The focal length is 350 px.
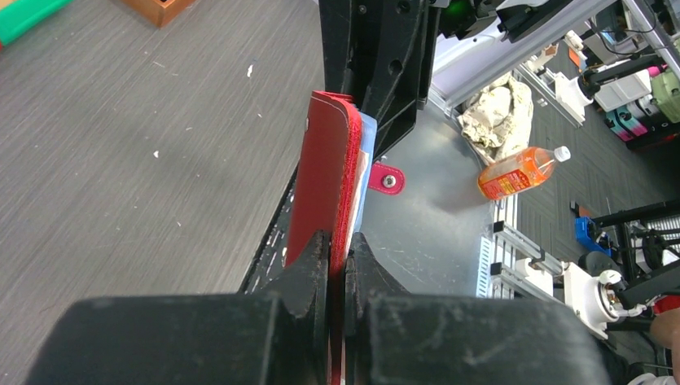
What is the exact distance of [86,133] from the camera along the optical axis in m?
0.462

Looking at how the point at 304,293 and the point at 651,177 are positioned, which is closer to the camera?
the point at 304,293

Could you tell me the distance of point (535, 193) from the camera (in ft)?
8.921

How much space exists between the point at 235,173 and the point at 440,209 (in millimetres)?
457

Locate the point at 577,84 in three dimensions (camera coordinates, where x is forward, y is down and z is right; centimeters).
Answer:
(130.9, -40.7, 89.3)

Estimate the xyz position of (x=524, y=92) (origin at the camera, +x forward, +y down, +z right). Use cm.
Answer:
(96.4, -27.6, 50.7)

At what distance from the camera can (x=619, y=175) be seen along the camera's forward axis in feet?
12.678

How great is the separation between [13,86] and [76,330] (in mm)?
576

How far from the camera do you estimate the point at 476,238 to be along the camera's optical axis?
81.7 centimetres

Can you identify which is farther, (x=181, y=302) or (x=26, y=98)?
(x=26, y=98)

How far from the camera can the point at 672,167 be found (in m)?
4.828

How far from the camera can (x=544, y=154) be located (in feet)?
2.560

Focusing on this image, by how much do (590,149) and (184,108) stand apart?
14.016 ft

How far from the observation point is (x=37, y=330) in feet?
1.228

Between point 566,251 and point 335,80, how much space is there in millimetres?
3067

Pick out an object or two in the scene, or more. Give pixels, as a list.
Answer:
- red cover [326,176]

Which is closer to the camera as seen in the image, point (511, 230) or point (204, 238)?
point (204, 238)

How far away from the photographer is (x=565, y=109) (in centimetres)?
132.0
